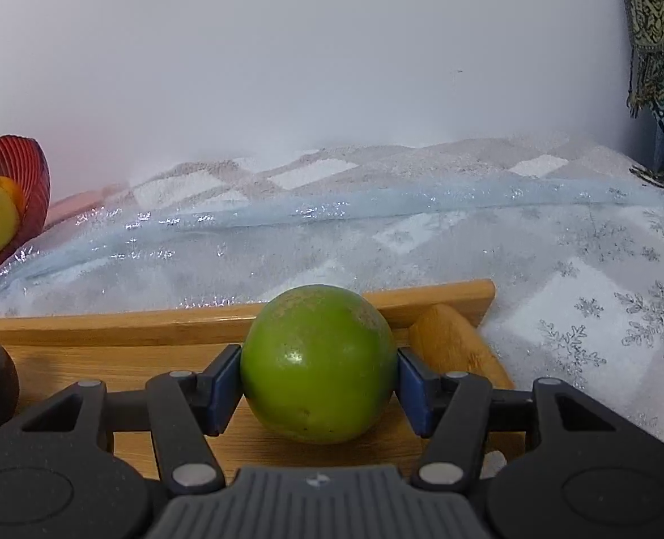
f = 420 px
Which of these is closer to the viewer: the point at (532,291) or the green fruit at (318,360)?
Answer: The green fruit at (318,360)
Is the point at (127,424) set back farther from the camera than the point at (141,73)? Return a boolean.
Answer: False
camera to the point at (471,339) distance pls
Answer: 16.1 centimetres
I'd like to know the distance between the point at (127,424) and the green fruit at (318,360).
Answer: 5.3 centimetres
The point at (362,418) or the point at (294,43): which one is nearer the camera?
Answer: The point at (362,418)
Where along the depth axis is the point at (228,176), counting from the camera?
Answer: 46.1 centimetres
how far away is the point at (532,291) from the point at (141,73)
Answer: 50.5 centimetres
